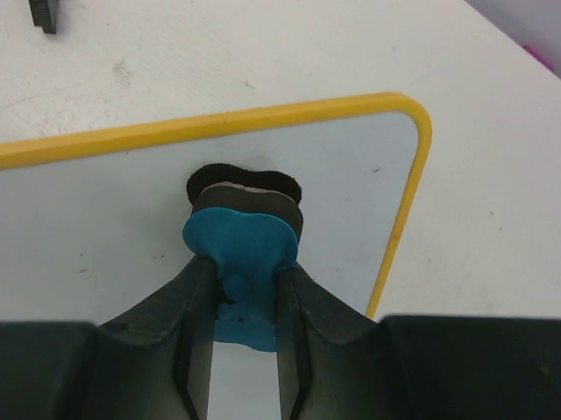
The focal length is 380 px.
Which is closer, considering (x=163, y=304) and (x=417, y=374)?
(x=417, y=374)

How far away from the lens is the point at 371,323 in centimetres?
7.9

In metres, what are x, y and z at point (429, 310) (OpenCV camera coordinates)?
(0.132, 0.089, 0.348)

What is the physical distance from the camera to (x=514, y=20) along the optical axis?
38.5 cm

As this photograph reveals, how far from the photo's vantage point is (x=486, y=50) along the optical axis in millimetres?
384

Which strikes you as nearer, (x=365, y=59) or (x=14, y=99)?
(x=14, y=99)

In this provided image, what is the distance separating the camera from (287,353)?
8.9cm

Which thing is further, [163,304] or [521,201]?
[521,201]

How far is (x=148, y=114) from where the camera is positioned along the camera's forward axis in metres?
0.294

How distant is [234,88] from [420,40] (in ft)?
0.611

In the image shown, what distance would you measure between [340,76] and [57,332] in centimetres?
34.3

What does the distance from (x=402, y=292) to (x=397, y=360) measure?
0.327 m

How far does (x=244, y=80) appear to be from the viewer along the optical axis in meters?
0.317

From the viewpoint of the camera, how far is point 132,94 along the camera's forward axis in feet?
0.959

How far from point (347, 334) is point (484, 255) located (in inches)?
14.79

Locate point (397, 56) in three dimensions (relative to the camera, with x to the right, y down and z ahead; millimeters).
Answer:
(107, -142, 358)

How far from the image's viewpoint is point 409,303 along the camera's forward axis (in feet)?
1.124
